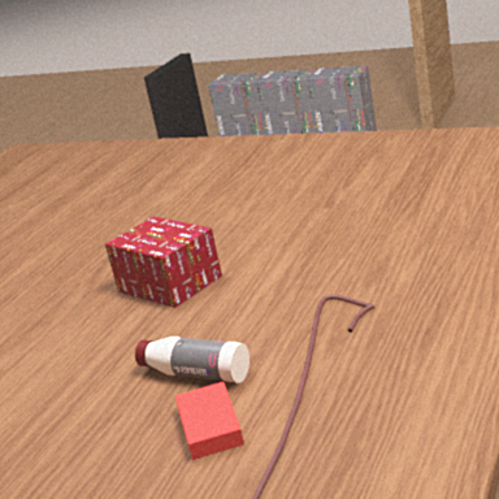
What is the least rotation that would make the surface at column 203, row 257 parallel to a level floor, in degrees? 90°.
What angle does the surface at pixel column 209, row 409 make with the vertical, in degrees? 90°.
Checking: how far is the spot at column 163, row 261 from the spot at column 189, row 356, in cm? 18.8cm.
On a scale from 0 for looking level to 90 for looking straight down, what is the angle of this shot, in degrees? 25°.
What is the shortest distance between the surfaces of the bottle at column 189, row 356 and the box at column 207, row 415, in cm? 1.3cm.
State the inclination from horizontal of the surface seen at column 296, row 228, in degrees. 0°.
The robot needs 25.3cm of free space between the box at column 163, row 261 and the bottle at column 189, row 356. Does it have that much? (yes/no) No.
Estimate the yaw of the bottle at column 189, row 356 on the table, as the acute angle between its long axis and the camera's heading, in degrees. 59°.
